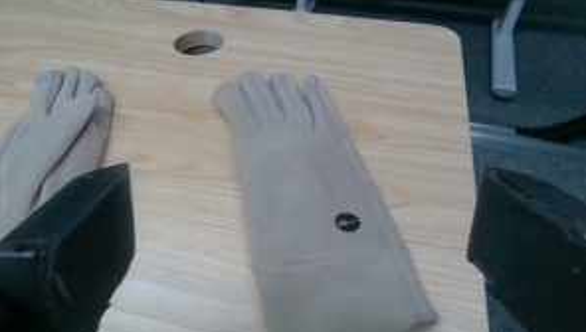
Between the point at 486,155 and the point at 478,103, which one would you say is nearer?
the point at 486,155

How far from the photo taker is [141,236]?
0.850ft

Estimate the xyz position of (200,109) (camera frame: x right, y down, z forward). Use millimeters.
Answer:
(-76, -46, 349)

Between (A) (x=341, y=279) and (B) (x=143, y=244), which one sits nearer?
(A) (x=341, y=279)

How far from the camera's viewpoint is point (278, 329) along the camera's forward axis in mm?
220

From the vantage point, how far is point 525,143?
122.2 centimetres

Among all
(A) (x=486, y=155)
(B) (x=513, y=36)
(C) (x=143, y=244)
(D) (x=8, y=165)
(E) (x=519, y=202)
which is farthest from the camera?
(B) (x=513, y=36)

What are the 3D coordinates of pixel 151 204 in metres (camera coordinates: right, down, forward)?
(-0.094, 0.026, 0.277)

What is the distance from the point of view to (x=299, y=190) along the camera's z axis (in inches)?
10.60

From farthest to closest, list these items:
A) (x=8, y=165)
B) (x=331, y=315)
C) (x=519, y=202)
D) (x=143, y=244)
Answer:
(x=8, y=165), (x=143, y=244), (x=331, y=315), (x=519, y=202)

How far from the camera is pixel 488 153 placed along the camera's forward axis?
1189 mm

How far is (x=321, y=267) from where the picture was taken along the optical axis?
235 millimetres

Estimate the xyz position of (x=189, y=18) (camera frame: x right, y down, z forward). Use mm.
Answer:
(-114, -161, 462)

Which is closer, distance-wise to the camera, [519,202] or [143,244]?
[519,202]

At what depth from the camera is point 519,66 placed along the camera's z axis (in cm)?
150.4

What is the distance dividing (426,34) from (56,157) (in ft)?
1.18

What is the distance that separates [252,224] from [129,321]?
0.09 metres

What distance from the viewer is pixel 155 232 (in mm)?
262

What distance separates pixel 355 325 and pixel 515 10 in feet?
5.29

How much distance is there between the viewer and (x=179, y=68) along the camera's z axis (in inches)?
15.46

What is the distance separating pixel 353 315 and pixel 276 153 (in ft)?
0.37

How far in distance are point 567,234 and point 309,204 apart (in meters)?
0.20
